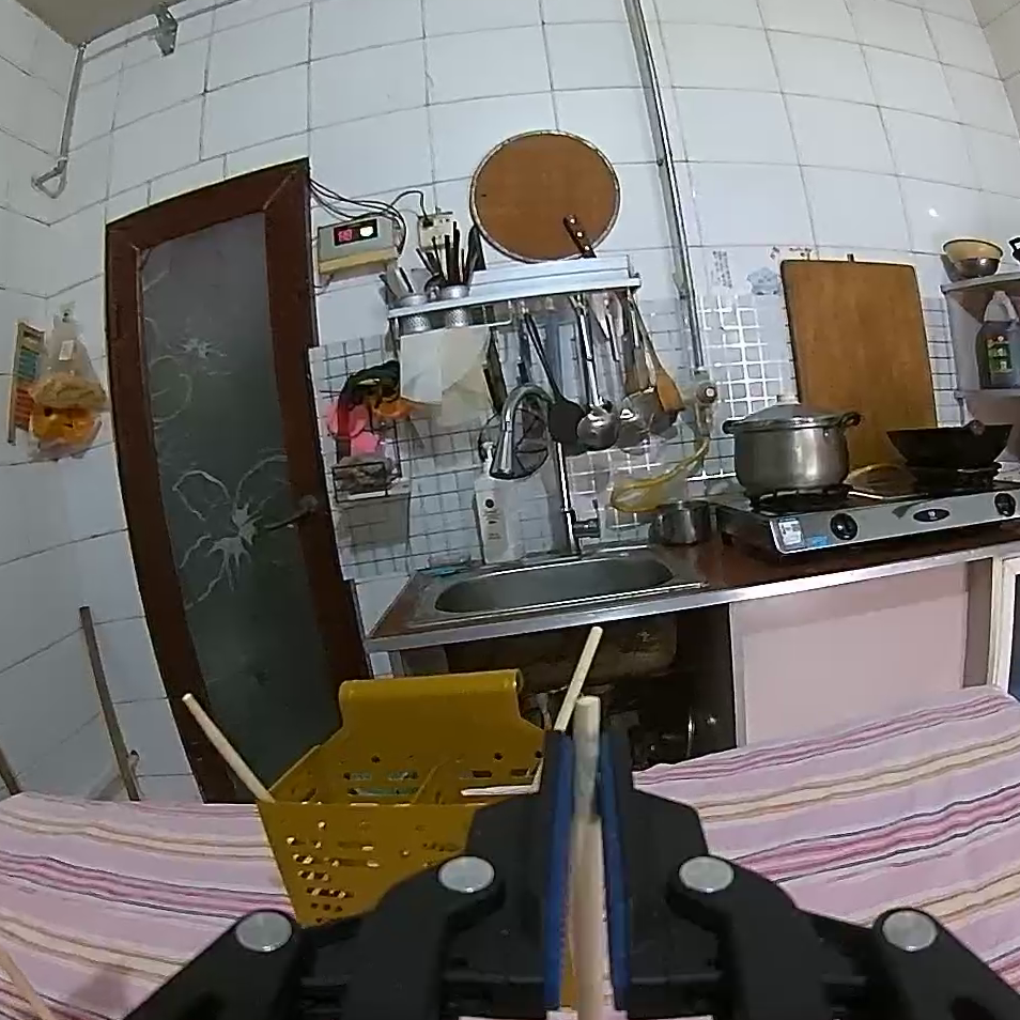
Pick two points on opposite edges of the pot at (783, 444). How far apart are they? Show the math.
True span ≈ 17.8 cm
Edge pixels: (790, 403), (799, 492)
Span in the image = √((799 − 790)² + (492 − 403)²) = 89 px
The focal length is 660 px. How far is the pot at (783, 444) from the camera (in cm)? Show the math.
Distance from the camera = focal length × true span ÷ span in the image = 660 × 17.8 ÷ 89 = 132.0 cm
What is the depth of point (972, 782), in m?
0.41
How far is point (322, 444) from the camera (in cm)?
154.4
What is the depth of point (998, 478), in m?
1.35
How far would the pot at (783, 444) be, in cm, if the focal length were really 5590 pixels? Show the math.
Distance from the camera = focal length × true span ÷ span in the image = 5590 × 17.8 ÷ 89 = 1118.0 cm
